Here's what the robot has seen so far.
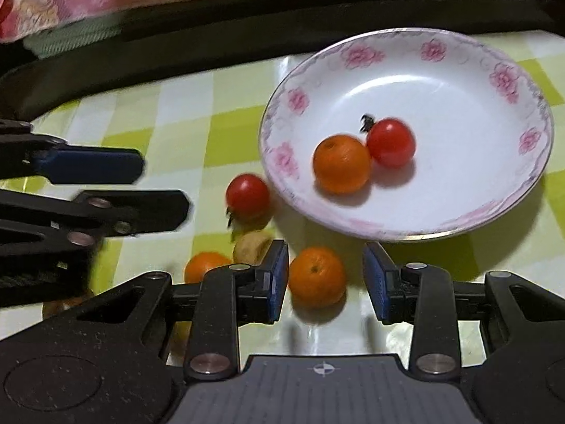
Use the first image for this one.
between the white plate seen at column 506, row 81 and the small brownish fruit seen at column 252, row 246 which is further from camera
the white plate

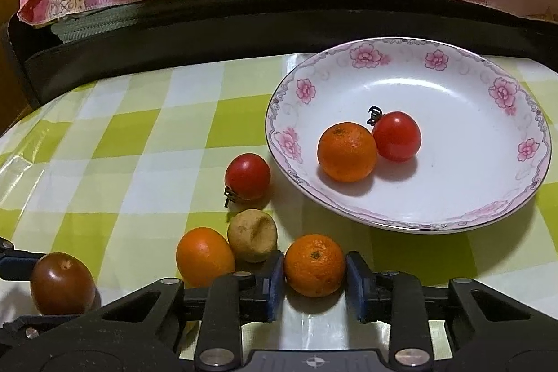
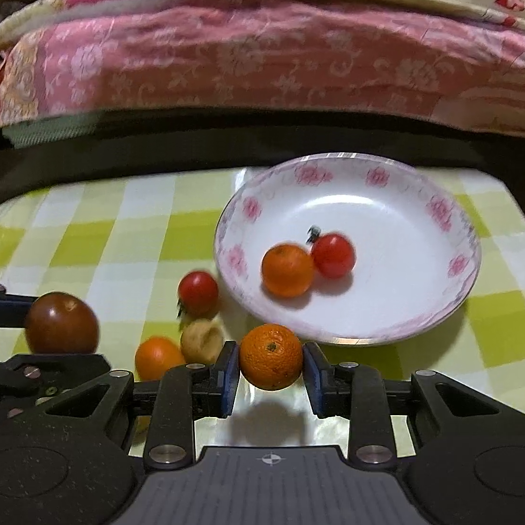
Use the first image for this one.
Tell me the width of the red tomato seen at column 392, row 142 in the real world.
2.8cm

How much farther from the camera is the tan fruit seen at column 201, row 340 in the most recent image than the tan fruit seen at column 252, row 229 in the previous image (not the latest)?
3.3cm

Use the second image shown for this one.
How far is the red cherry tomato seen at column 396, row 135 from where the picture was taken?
19.1cm

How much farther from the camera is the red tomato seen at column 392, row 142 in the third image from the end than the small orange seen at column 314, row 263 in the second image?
8.6cm

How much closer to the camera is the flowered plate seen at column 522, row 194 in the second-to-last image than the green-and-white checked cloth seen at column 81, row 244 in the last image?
14.2cm

